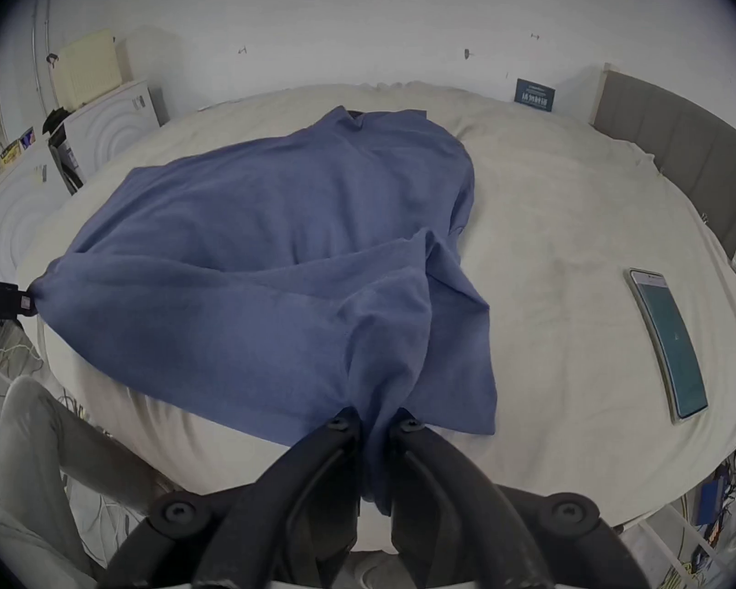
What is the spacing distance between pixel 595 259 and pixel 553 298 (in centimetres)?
9.5

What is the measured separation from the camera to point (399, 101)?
0.521 metres

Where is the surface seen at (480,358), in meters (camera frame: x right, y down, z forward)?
(0.065, 0.037, 0.139)

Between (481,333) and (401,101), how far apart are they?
2.059ft

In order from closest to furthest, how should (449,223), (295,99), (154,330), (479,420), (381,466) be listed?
(381,466)
(479,420)
(154,330)
(449,223)
(295,99)

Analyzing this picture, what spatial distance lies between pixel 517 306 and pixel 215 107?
128.0 centimetres

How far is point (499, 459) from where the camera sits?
4.48 inches

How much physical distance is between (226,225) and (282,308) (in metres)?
0.112

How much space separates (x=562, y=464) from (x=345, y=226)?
0.224 metres

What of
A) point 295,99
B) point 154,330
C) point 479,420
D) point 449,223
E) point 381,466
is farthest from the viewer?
point 295,99

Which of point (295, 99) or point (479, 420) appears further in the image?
point (295, 99)

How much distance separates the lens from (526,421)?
0.123 metres

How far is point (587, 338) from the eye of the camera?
0.487ft

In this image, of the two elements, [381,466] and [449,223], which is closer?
[381,466]

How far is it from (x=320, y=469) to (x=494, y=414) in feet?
0.354

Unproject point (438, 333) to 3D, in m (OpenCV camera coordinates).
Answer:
(0.040, 0.022, 0.144)

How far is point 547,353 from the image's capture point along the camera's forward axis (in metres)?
0.146

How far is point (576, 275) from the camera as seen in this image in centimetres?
18.4

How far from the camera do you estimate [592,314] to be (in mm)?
160

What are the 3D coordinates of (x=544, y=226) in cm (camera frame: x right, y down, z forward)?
(18.0, -7.0, 22.1)

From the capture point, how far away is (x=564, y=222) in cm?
22.4

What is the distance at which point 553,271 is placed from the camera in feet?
0.612

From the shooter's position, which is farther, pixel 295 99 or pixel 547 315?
pixel 295 99
